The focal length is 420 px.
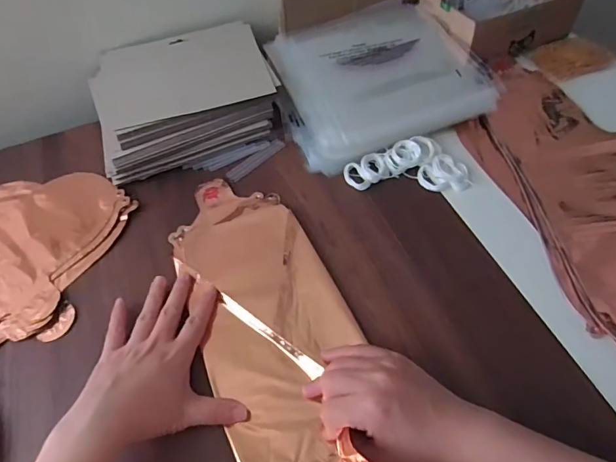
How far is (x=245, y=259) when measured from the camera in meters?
0.42

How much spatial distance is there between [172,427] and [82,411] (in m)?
0.06

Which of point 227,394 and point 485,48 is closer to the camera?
point 227,394

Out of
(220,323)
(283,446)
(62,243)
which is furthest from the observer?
(62,243)

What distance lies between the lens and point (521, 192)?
454 mm

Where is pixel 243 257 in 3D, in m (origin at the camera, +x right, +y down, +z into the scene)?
(-0.065, 0.026, 0.426)

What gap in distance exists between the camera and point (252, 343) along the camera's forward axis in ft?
1.25

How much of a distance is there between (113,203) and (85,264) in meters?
0.08

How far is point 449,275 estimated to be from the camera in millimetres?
404

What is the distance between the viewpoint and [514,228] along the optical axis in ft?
1.41

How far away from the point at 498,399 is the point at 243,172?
34.7 cm

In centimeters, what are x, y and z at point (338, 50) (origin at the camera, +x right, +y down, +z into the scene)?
(4.0, -24.0, 55.1)

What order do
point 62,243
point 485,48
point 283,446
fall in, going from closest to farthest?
point 283,446, point 62,243, point 485,48

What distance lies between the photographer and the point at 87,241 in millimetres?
456

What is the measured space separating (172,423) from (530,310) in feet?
1.04

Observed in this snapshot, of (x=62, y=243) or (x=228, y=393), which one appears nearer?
(x=228, y=393)

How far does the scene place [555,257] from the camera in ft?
1.32

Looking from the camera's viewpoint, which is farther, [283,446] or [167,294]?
[167,294]

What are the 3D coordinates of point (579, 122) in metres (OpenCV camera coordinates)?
(0.329, -0.132, 0.500)

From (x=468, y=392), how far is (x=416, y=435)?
0.279ft

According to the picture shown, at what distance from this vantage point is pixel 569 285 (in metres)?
0.39

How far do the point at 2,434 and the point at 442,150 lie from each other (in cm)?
49.5

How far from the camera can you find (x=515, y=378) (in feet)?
1.15
